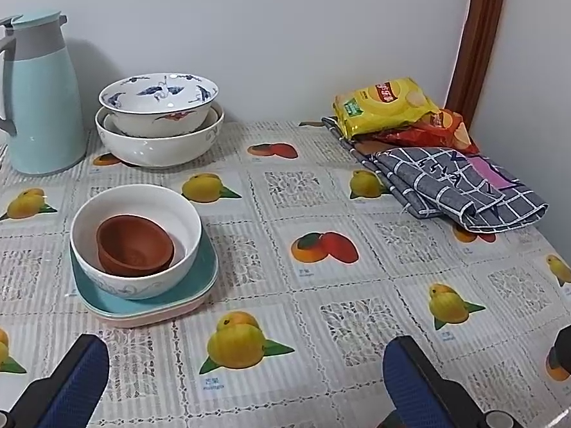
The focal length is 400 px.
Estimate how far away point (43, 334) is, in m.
0.332
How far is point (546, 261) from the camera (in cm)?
46.6
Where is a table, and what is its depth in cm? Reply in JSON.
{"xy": [317, 334], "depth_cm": 36.8}
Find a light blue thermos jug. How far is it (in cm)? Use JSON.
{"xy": [41, 96], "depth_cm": 47.1}
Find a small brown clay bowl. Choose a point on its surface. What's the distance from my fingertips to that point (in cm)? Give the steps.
Where the fingertips would meet: pixel (245, 337), depth ≈ 13.1 cm
Small brown clay bowl: pixel (134, 244), depth ≈ 36.4 cm
Forward = object depth - fingertip depth = 36.4 - 13.1 = 23.3 cm
Right of the fingertips ≈ -10.5 cm
Down from the fingertips ≈ -2.5 cm
Straight-line distance = sqrt(forward^2 + right^2 + down^2) = sqrt(23.3^2 + (-10.5)^2 + (-2.5)^2) = 25.7 cm
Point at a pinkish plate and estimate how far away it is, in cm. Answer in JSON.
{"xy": [150, 319], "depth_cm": 34.7}
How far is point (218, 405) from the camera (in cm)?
30.1
